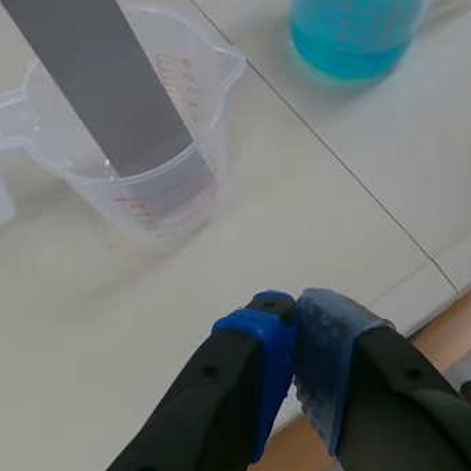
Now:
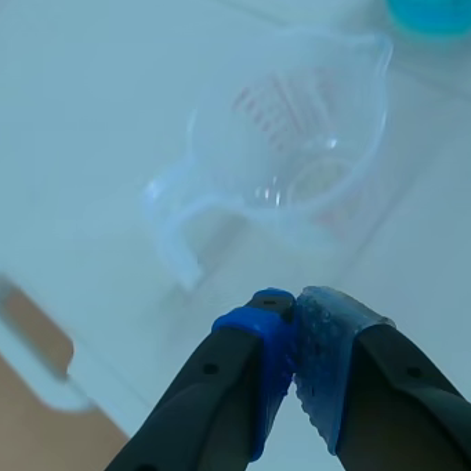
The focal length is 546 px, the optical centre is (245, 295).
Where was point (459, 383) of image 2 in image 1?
hidden
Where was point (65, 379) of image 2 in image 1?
out of view
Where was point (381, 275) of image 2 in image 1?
[183, 278]
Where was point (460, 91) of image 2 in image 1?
[319, 136]
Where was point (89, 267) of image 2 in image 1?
out of view
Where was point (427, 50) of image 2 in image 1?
[308, 86]
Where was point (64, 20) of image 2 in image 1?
out of view
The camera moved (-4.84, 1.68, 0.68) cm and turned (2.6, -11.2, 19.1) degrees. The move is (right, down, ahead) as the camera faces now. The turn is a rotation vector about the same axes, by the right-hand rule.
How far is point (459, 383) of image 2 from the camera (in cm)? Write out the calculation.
In image 1: hidden, so can't triangulate
Depth by eye ≈ 26.3 cm
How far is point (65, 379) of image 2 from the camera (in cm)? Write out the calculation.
In image 1: out of view, so can't triangulate
Depth by eye ≈ 34.6 cm
